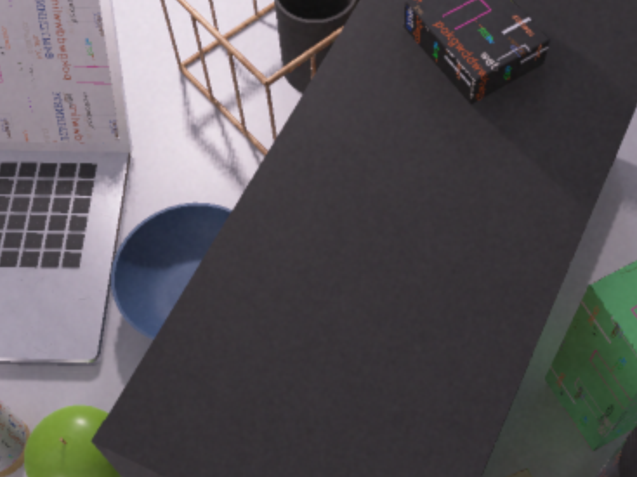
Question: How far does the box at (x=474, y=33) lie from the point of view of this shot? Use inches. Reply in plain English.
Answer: 26.7 in or so.

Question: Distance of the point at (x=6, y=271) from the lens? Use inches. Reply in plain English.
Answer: Maybe 34.8 in.

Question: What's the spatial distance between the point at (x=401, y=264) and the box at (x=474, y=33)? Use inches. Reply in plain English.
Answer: Best guess: 6.9 in.

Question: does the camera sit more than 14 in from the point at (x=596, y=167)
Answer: Yes

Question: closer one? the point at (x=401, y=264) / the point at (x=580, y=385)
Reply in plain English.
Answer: The point at (x=401, y=264), by the look of it.

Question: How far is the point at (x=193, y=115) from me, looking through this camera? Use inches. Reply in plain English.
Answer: Maybe 38.3 in.

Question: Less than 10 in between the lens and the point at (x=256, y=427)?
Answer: No

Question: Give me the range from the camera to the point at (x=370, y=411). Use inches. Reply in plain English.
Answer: Roughly 22.9 in.

